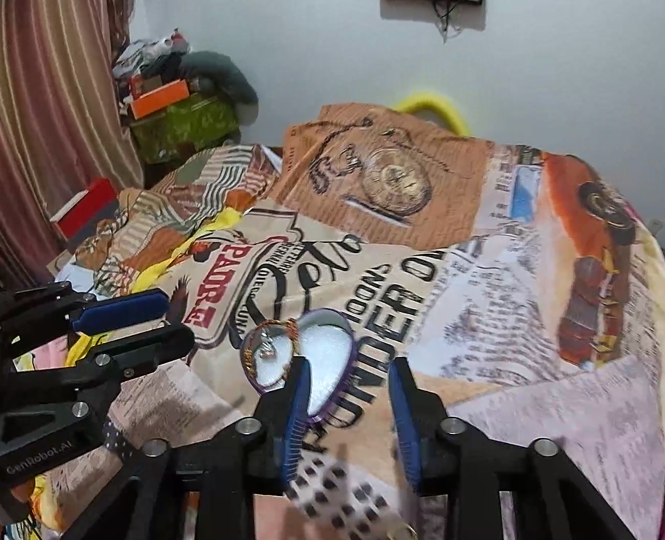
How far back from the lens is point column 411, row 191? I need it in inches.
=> 20.6
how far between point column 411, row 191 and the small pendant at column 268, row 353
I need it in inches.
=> 15.1
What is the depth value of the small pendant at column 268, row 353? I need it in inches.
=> 10.4
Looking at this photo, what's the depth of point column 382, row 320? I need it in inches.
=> 11.7
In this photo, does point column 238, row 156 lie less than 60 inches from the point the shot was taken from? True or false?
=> True.
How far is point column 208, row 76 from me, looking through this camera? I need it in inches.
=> 48.0
